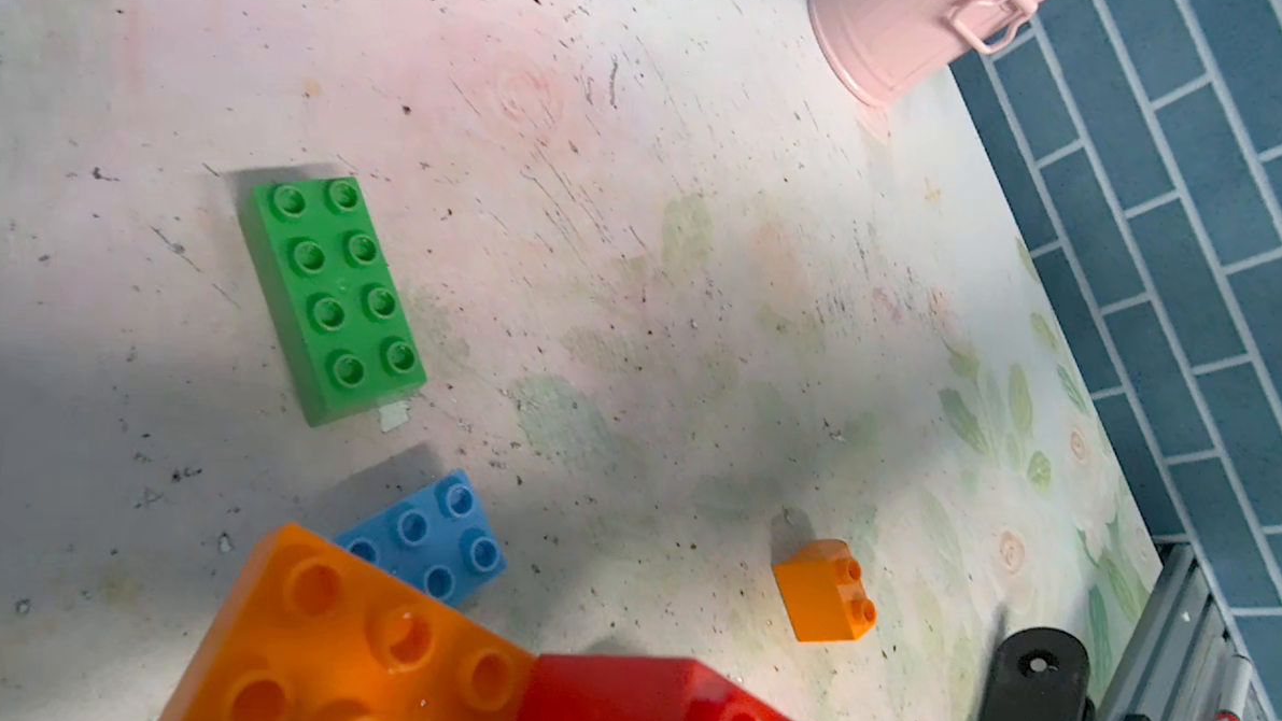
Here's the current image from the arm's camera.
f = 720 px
**Question:** How long is the lego located at x=356, y=366 in actual size (meters)? A rough figure will do.
**Answer:** 0.06 m

**Question:** Not the length, the width: how wide is the lego located at x=356, y=366 (meters)? A rough figure will do.
**Answer:** 0.03 m

**Question:** What is the Euclidean distance between the orange brick located at x=349, y=689 and the lego located at x=356, y=366 (meters)? A rough figure will do.
**Answer:** 0.11 m

